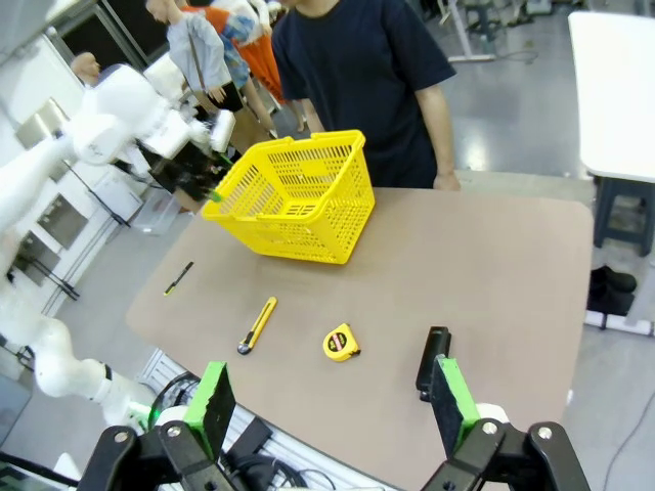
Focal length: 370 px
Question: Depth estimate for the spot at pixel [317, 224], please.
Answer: The spot at pixel [317, 224] sits about 26.3 in away.

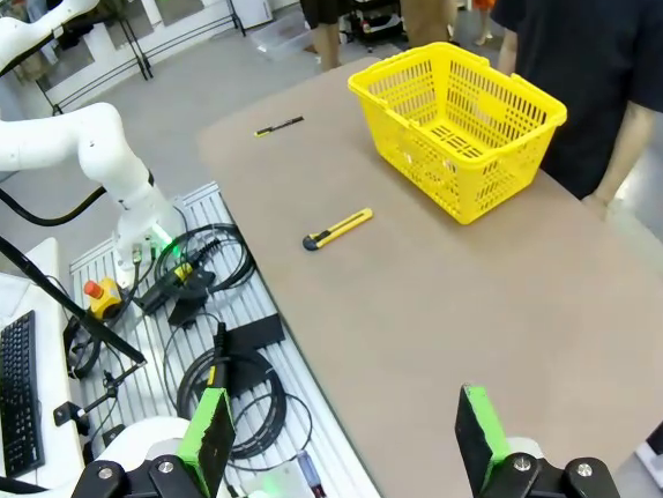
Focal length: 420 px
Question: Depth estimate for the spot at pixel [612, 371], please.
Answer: The spot at pixel [612, 371] sits about 20.5 in away.

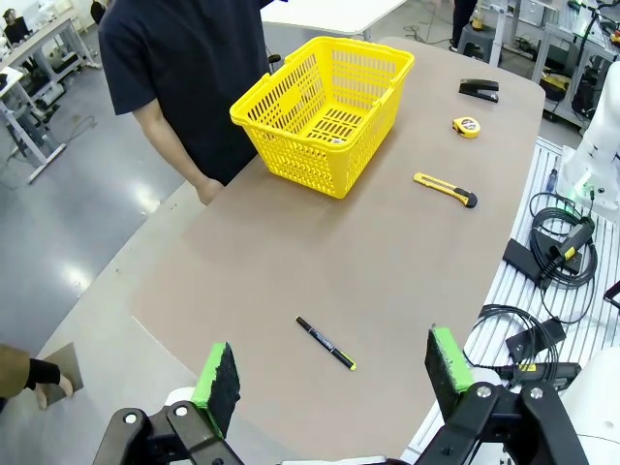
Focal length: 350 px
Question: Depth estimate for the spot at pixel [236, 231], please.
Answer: The spot at pixel [236, 231] sits about 28.1 in away.

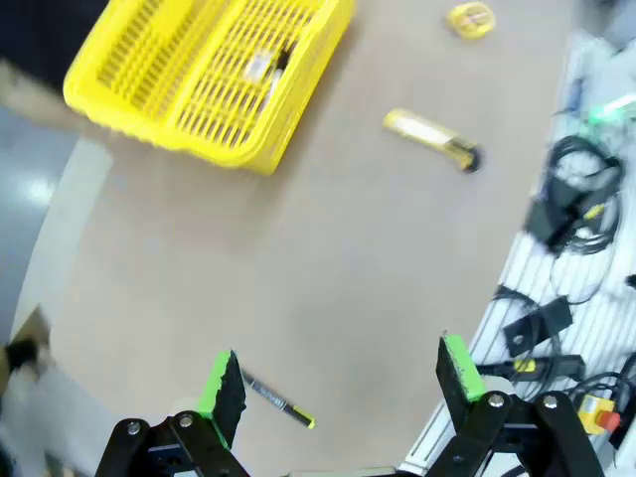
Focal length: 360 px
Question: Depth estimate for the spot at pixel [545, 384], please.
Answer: The spot at pixel [545, 384] sits about 20.5 in away.

